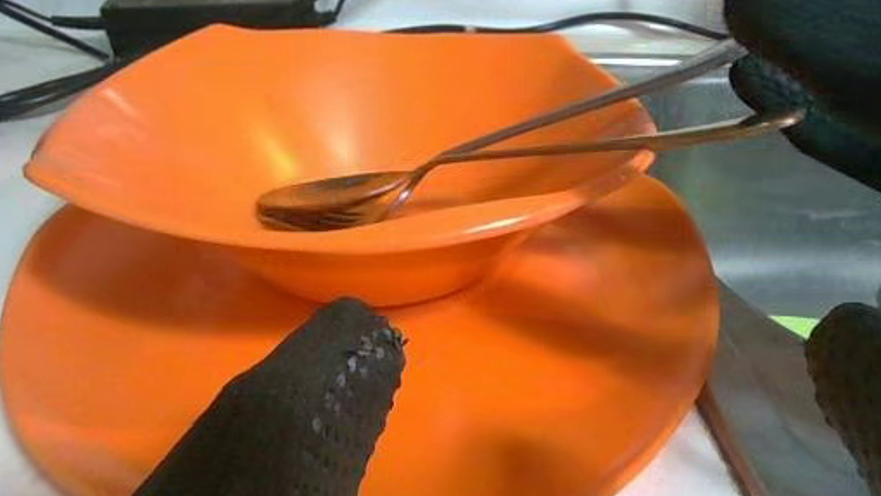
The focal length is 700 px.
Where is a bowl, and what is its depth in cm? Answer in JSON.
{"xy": [232, 114], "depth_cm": 27.0}
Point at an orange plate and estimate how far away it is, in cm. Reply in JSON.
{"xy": [553, 374], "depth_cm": 21.0}
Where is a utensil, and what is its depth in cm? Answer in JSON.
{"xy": [330, 203], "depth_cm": 25.1}
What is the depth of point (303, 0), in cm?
47.2
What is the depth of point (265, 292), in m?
0.231
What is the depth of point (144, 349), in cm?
20.1
